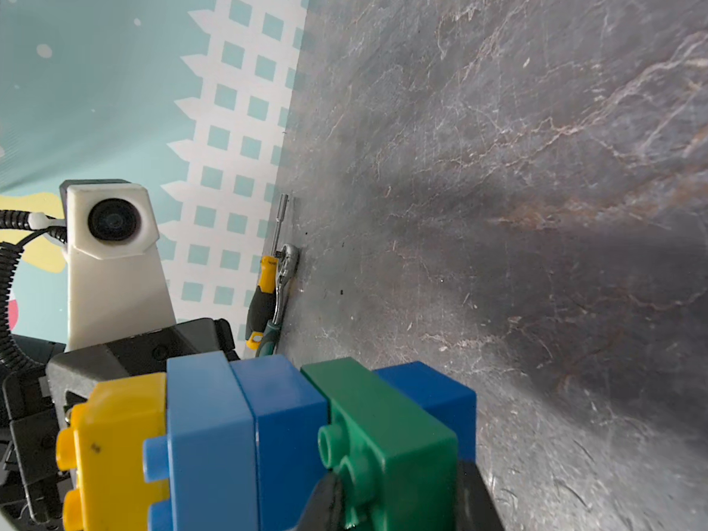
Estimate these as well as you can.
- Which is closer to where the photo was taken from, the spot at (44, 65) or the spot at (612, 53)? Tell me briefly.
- The spot at (612, 53), it seems.
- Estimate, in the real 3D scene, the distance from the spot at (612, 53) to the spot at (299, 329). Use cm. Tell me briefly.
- Estimated: 34.3 centimetres.
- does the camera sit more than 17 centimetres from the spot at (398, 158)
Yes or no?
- Yes
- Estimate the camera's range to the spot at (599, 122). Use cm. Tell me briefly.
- Around 13.4 centimetres.
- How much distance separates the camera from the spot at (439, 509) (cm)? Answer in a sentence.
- I'd say 7.9 centimetres.
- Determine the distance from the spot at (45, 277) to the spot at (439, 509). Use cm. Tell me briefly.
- Roughly 73.5 centimetres in a straight line.
